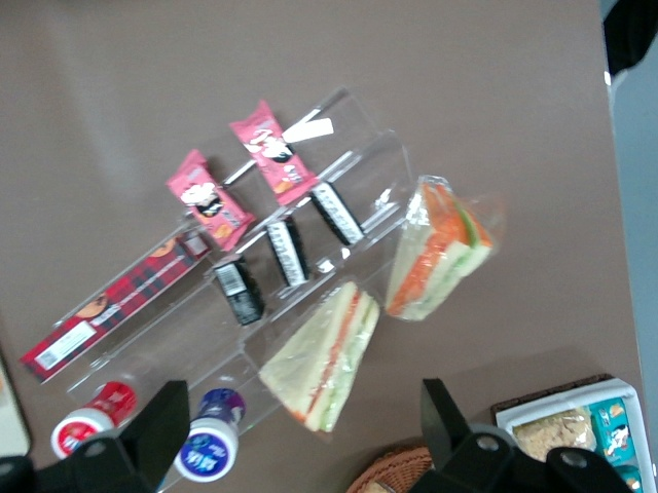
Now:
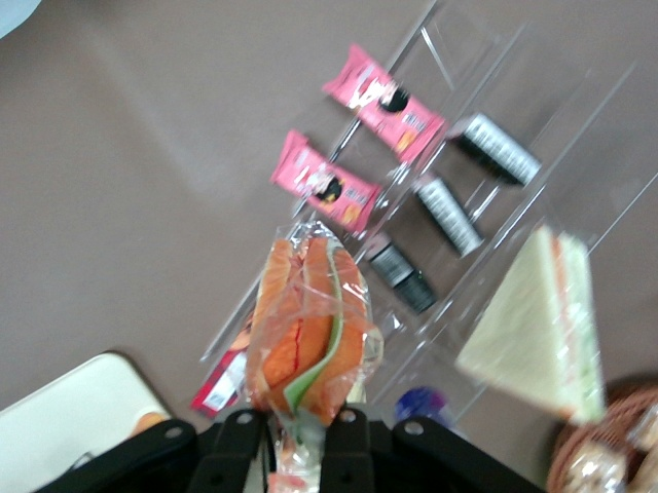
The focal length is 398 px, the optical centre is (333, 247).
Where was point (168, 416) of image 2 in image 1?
[2, 371]
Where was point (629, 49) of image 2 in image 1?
[476, 174]
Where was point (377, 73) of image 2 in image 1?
[275, 128]
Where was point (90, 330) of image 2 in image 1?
out of view
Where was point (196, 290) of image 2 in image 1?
[74, 259]
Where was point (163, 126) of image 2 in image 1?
[91, 110]
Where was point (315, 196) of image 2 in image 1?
[196, 208]
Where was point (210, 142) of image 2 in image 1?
[128, 136]
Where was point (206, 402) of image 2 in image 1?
[38, 358]
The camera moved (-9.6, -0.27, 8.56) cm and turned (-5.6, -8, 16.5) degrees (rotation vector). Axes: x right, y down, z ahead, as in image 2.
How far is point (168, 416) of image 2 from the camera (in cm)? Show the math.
Same point in image 1: (2, 371)
Lens distortion: small
Corrected for the turn = (2, 371) rotated by (5.6, 8, -16.5) degrees = (131, 391)
Parallax in x = 131 - 168 = -37 px
Pixels from centre = 131 - 333 = -202 px
Depth = (focal length × move right - pixels from centre × move ahead) / parallax = (398 × (-9.6) - (-202) × 8.56) / (-37) = (-3820.8 - (-1729.12)) / (-37) = -2091.68 / (-37) = 56.5 cm
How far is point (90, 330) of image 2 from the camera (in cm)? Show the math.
Same point in image 1: out of view, so can't triangulate
Estimated depth ≈ 53.6 cm
